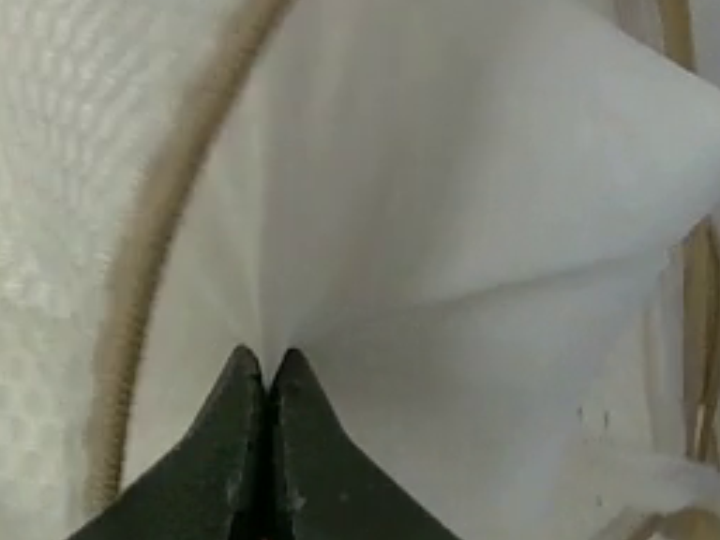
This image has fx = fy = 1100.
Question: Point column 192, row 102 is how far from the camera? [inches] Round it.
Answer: 5 in

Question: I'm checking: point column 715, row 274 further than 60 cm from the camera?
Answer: no

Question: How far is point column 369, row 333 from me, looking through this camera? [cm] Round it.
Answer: 15 cm

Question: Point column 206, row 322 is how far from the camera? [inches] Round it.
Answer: 6 in

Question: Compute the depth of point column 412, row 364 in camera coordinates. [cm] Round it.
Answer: 15 cm

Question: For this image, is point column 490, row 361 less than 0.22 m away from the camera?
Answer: yes

